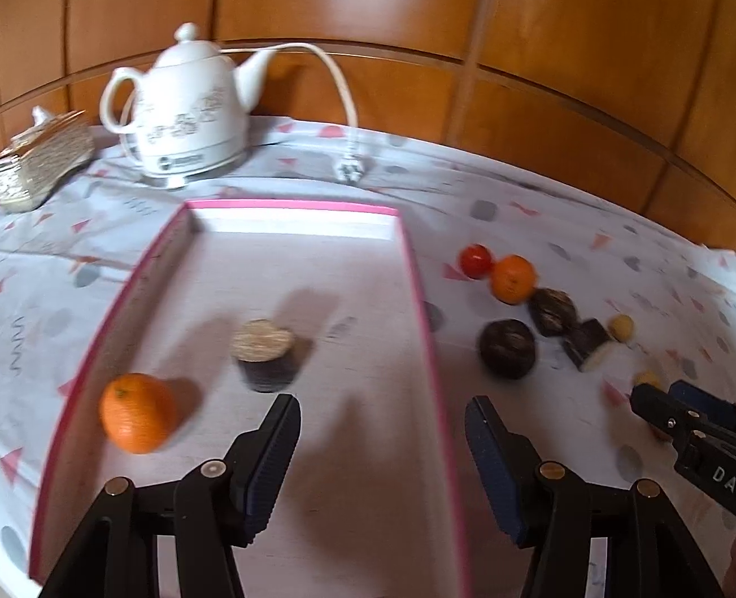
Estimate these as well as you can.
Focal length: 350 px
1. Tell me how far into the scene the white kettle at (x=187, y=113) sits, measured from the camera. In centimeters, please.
Roughly 30.8 cm.
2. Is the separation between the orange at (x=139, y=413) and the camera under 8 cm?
No
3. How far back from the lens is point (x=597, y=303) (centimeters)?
The depth is 30.1 cm.
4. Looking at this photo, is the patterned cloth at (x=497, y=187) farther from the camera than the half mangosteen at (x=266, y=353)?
Yes
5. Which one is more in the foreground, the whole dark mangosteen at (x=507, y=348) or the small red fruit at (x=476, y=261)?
The whole dark mangosteen, by the look of it.
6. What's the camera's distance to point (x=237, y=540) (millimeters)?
About 61 mm from the camera.
